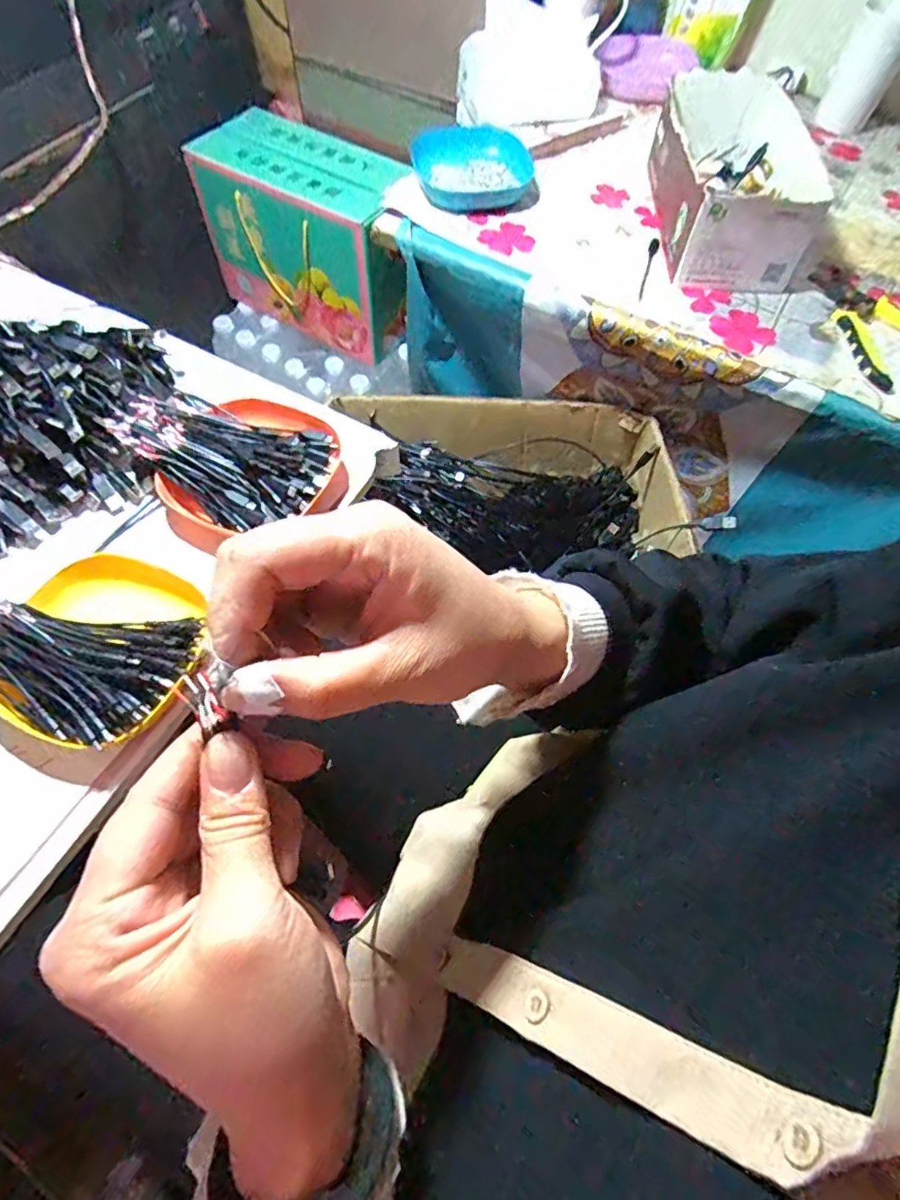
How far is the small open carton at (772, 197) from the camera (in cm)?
66.7
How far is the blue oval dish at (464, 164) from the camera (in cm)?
70.3
